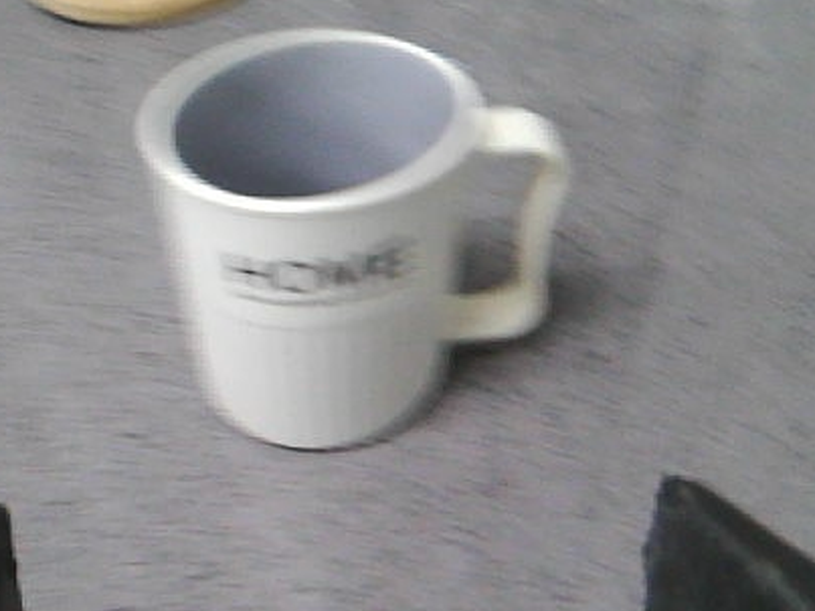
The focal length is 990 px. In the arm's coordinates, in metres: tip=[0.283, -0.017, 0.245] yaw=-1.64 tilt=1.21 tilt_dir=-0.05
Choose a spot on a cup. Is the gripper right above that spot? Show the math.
Cup: at (304, 152)
Going straight down, the gripper lands: below the picture
Error right in the picture ~ -0.013 m
Error up in the picture ~ 0.189 m
Picture right, in the arm's axes = (cos(yaw), sin(yaw)) = (cos(-1.64), sin(-1.64)) = (-0.069, -0.998)
Picture up, in the arm's axes = (-sin(yaw), cos(yaw)) = (0.998, -0.069)
Move = error right * picture right + error up * picture up = -0.013 * (-0.069, -0.998) + 0.189 * (0.998, -0.069) = (0.190, 0.000) m
New position = tip + move = (0.283, -0.017) + (0.190, 0.000) = (0.473, -0.017) m
Length of the move = sqrt(0.190**2 + 0.000**2) = 0.190 m
Lined up (within 0.02 m)? 0.190 >= 0.02, so no
